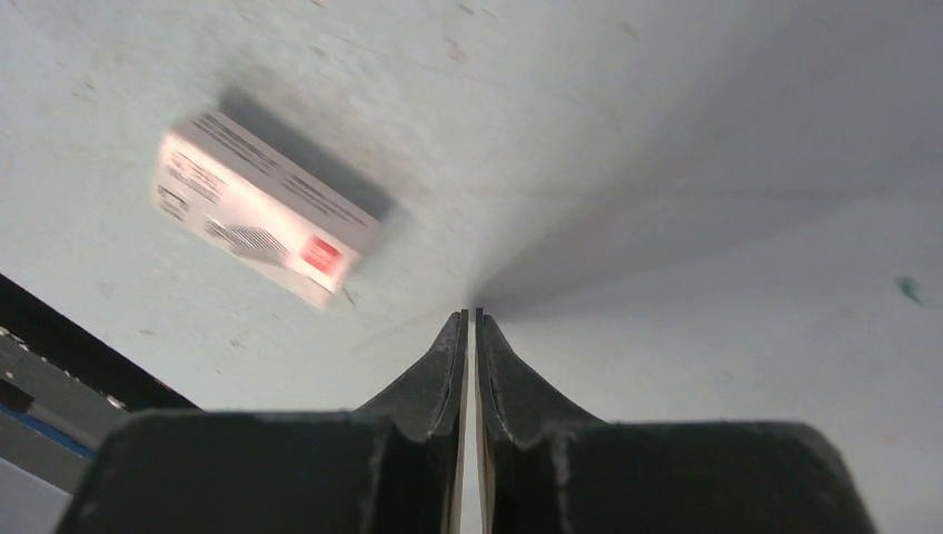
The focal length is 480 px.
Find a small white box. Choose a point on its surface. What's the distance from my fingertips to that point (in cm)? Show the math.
Where the fingertips would meet: at (470, 321), depth ~ 14.9 cm
Small white box: at (240, 195), depth ~ 11.9 cm
Ahead = object depth - fingertip depth = 11.9 - 14.9 = -3.0 cm
Right of the fingertips ~ -5.7 cm
Down from the fingertips ~ -3.5 cm
Total distance = sqrt(ahead**2 + right**2 + down**2) = sqrt((-3.0)**2 + (-5.7)**2 + (-3.5)**2) = 7.3 cm
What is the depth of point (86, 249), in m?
0.167
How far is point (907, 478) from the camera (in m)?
0.167
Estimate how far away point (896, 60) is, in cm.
9.6
